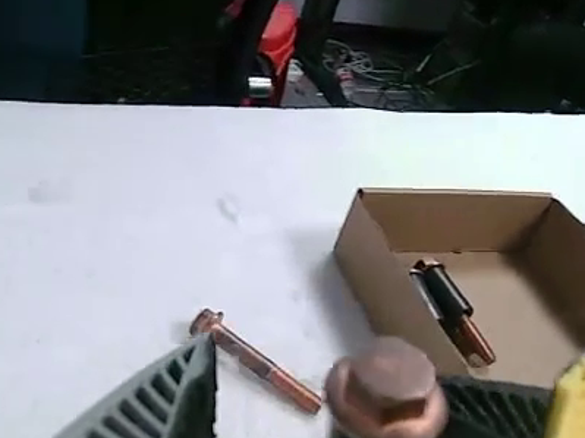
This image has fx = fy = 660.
straight-line distance the spot at pixel (x=252, y=151) to the bolt at (x=387, y=393) (centimeters): 36.9
depth to the spot at pixel (x=276, y=163) (centimeters): 47.0
3D dist the spot at pixel (x=538, y=122) to the spot at pixel (x=276, y=163) (centimeters): 33.5
the spot at pixel (x=0, y=205) depth (centimeters): 36.5
depth at the bolt at (x=387, y=393) (centimeters): 11.6
sensor-to-spot at pixel (x=530, y=295) distance (centimeters): 42.8
true distance the spot at pixel (x=530, y=295) to the spot at pixel (x=8, y=364) (centimeters): 31.2
